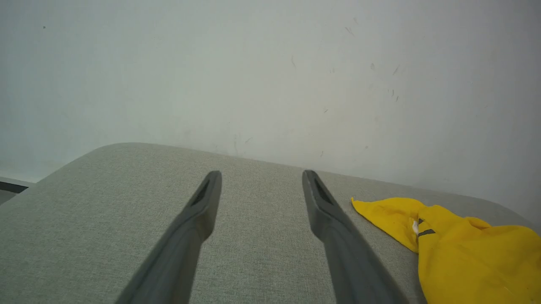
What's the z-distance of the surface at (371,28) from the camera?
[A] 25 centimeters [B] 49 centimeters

B

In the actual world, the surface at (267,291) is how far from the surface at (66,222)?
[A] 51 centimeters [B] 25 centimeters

B

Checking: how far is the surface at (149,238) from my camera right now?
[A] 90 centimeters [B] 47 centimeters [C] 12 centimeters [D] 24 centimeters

D

